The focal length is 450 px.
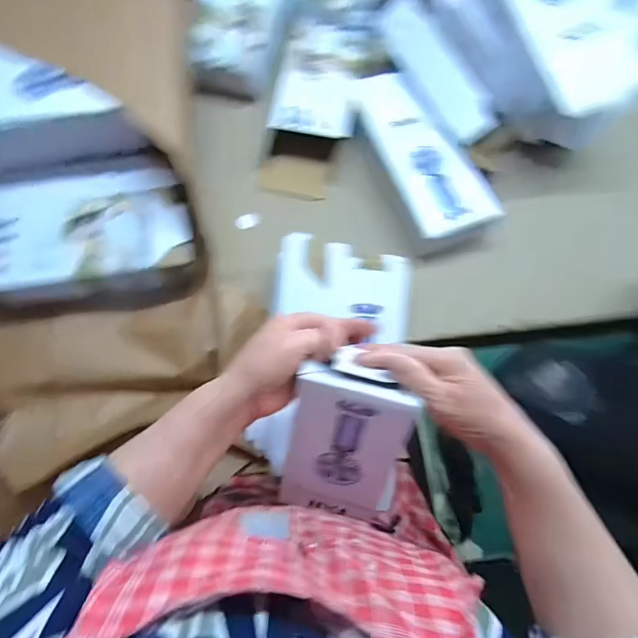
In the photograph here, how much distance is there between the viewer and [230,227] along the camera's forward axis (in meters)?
0.621

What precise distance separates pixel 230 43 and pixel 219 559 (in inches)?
25.90

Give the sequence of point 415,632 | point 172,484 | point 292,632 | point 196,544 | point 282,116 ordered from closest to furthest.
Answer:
point 292,632, point 415,632, point 196,544, point 172,484, point 282,116

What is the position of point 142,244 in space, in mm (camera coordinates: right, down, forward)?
(-208, -87, 507)

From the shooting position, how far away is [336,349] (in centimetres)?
37.3

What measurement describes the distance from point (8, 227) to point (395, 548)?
52.9 centimetres

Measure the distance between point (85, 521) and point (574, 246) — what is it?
993 mm

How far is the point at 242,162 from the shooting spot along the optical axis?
0.635 m

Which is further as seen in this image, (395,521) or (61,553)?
(395,521)

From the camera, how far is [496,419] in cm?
35.5

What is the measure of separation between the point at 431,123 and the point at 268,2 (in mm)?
286

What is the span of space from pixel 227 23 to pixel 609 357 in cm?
67.7

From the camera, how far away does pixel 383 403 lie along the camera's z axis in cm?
36.3

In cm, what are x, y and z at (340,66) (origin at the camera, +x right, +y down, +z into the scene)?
(2.7, -35.0, 63.7)

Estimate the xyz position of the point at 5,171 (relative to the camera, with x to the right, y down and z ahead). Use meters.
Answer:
(-0.353, -0.166, 0.476)

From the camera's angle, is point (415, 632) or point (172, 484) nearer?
point (415, 632)

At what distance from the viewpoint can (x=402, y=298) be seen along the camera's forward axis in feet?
1.768

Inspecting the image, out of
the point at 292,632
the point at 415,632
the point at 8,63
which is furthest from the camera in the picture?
the point at 8,63

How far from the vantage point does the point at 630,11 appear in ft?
2.020

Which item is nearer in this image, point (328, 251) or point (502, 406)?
point (502, 406)

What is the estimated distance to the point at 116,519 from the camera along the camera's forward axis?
0.308m

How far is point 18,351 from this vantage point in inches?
19.31

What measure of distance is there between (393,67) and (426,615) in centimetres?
64.7
